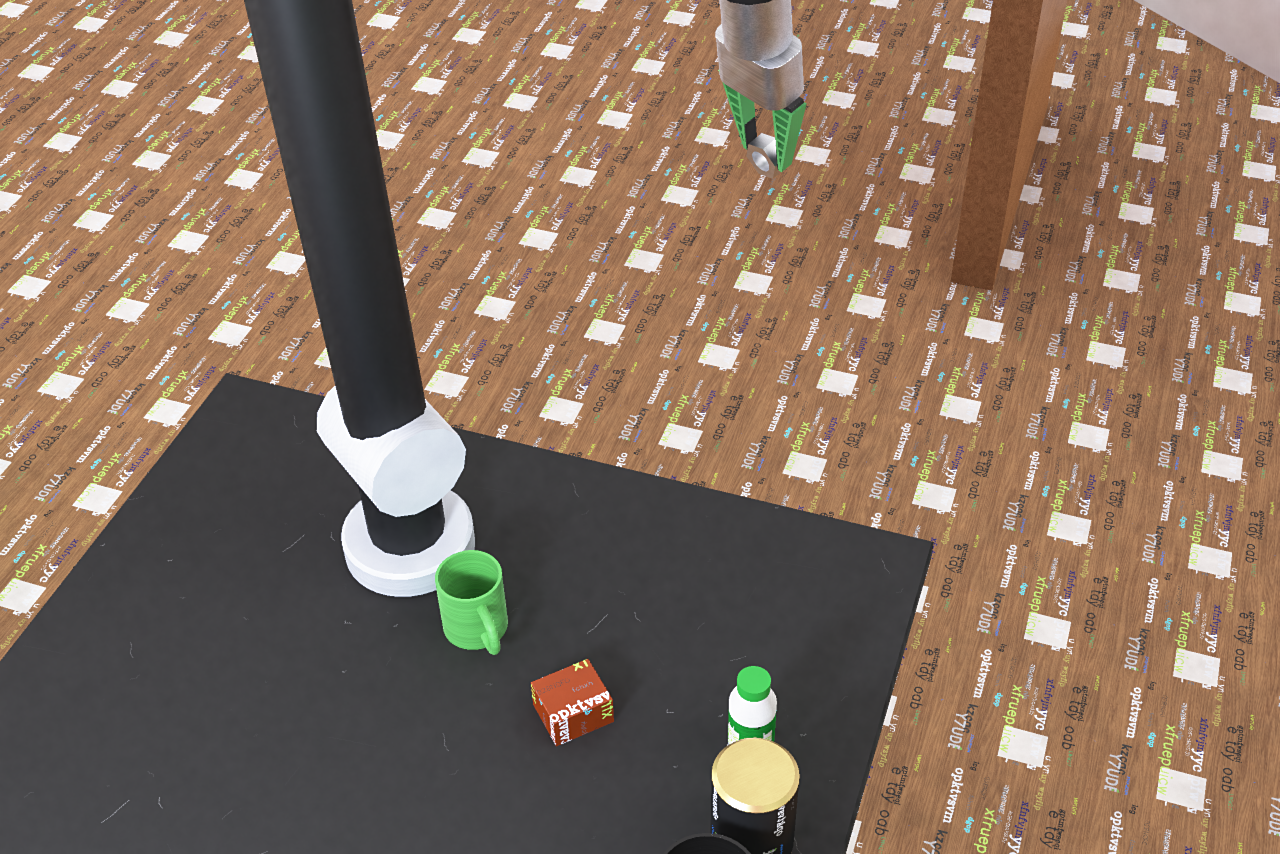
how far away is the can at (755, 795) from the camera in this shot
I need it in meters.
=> 1.32
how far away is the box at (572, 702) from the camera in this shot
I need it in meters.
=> 1.48
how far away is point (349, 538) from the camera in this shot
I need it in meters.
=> 1.64
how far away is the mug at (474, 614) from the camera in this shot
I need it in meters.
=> 1.54
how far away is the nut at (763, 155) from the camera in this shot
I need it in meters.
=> 1.64
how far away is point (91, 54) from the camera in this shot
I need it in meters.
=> 4.08
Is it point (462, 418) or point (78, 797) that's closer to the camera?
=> point (78, 797)
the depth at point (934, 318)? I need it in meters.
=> 3.27
